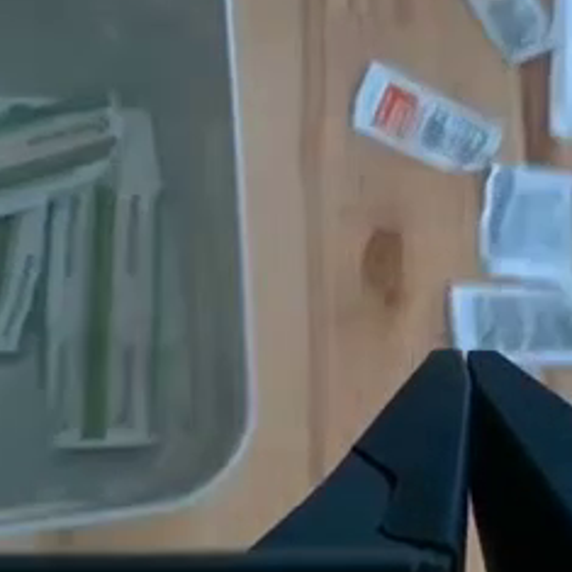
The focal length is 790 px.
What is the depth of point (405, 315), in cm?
30.4
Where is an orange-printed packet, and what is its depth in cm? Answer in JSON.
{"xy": [410, 118], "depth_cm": 32.7}
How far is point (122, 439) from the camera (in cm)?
25.1
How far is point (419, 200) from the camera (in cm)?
31.9
